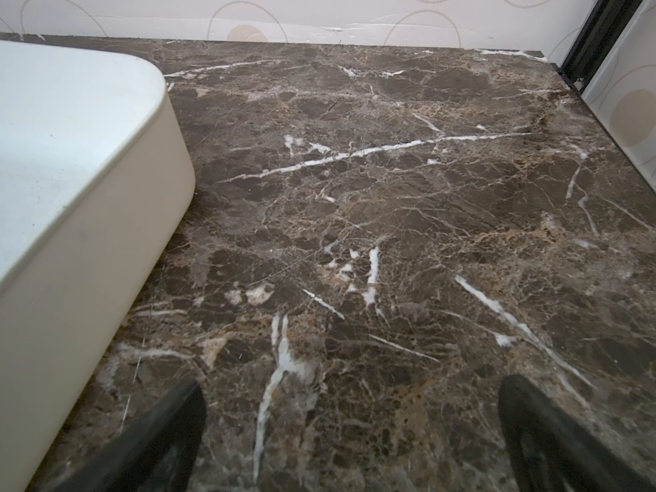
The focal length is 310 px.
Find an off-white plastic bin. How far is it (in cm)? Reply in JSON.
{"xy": [55, 167], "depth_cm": 23.1}
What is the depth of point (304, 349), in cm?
16.7
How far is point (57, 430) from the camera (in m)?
0.138
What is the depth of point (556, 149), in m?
0.274
